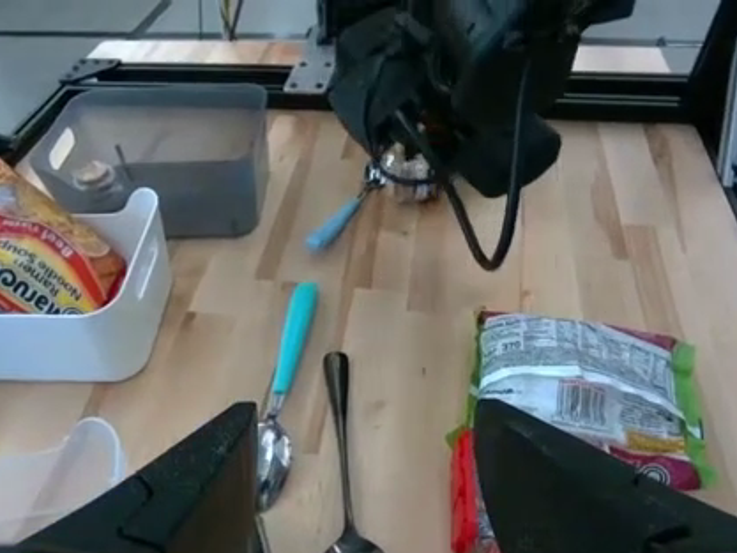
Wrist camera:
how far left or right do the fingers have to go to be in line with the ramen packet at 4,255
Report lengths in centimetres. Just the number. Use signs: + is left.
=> 22.4
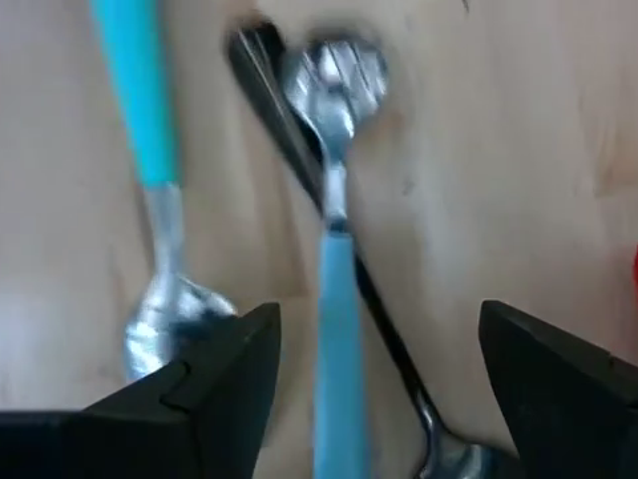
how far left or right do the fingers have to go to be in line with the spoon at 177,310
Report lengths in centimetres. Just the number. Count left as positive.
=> 5.6
